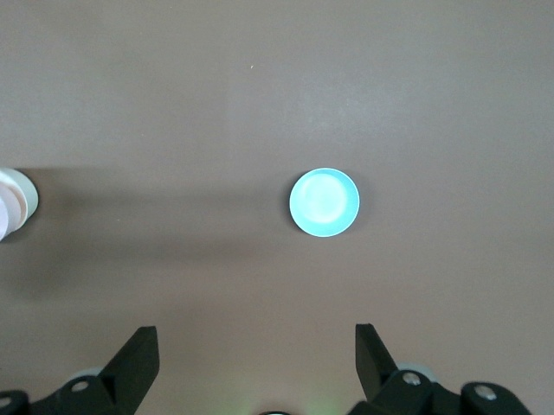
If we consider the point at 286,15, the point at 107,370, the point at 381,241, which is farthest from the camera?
the point at 381,241

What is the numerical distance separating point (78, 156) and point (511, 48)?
2.554 ft

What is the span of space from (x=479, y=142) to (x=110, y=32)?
2.196 ft

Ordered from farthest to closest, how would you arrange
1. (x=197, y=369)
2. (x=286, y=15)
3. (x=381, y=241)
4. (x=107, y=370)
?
(x=197, y=369) > (x=381, y=241) > (x=286, y=15) > (x=107, y=370)

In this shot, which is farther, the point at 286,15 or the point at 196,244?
the point at 196,244

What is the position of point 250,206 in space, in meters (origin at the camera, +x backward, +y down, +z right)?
(-0.618, -0.005, -0.053)

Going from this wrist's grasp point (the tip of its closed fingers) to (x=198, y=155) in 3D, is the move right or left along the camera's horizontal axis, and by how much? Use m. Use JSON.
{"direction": "left", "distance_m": 0.134}

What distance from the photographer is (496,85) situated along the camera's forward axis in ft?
1.875

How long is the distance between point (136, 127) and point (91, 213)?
0.610ft

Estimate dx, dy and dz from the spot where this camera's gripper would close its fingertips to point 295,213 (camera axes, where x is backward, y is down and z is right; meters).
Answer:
(-0.428, -0.052, 0.040)

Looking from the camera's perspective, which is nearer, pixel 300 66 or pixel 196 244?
pixel 300 66

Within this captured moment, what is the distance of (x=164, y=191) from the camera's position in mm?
615

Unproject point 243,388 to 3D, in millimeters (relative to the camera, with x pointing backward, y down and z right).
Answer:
(-691, 374, -74)

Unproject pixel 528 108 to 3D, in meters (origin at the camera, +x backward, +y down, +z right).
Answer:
(-0.578, -0.175, 0.434)

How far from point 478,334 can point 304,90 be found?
581mm

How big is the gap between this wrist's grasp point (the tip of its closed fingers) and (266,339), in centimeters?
54.4

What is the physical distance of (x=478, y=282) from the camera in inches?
25.17

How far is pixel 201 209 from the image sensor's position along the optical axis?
0.620 metres

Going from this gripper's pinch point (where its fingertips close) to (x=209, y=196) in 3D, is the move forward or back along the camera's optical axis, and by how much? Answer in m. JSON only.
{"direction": "forward", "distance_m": 0.452}

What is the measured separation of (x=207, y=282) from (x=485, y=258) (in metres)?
0.532

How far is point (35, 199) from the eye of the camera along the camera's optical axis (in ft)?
1.935

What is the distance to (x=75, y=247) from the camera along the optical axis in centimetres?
63.7

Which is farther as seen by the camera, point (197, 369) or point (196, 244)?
point (197, 369)

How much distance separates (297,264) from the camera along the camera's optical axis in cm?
63.9

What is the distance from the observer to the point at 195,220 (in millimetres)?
625

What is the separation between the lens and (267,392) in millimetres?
692

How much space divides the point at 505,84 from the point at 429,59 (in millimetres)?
140
